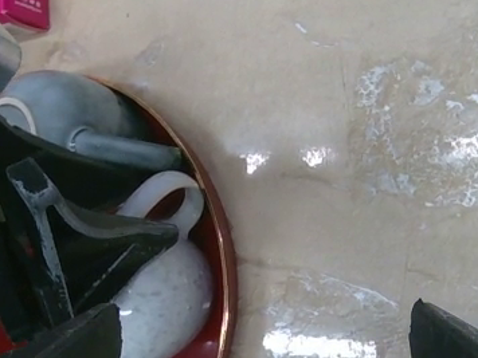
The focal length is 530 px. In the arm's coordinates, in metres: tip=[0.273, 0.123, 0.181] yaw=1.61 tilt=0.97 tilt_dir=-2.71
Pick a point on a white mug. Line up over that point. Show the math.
White mug: at (167, 302)
Spot straight below the gripper: (412, 279)
Offset right in the image ≈ -0.121 m
Offset up in the image ≈ -0.013 m
Image right, in the arm's axes = (cos(yaw), sin(yaw)) = (cos(1.61), sin(1.61)) = (-0.039, 0.999)
Image up, in the arm's axes = (-sin(yaw), cos(yaw)) = (-0.999, -0.039)
Move = offset right × image right + offset up × image up = -0.121 × (-0.039, 0.999) + (-0.013) × (-0.999, -0.039) = (0.018, -0.120) m
Goal = tip + move = (0.273, 0.123) + (0.018, -0.120) = (0.291, 0.003) m
Length of the move = √(0.018² + (-0.120)²) = 0.121 m
Lined up before the move (within 0.02 m)? 0.121 ≥ 0.02, so no
